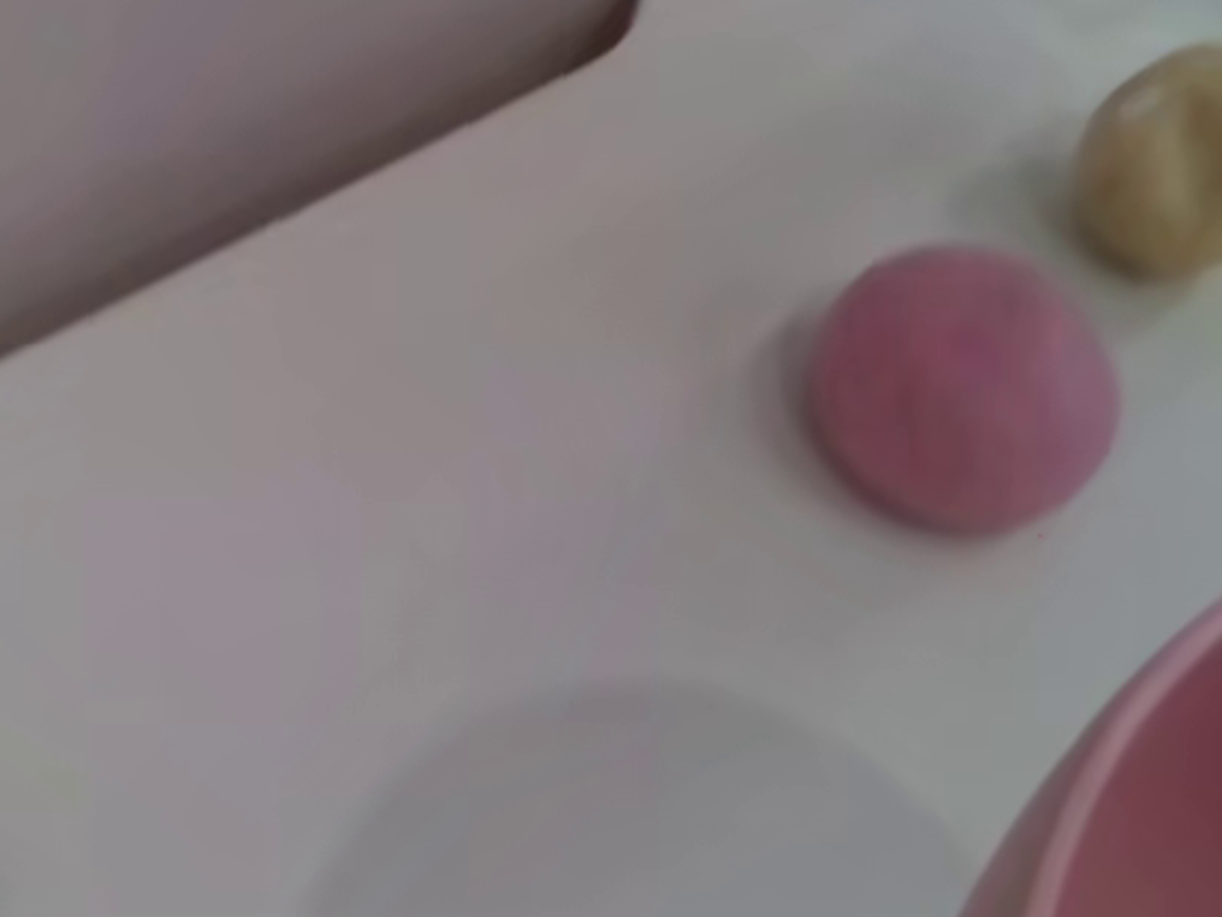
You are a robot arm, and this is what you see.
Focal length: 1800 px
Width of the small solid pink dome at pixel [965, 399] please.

roughly 6.4 cm

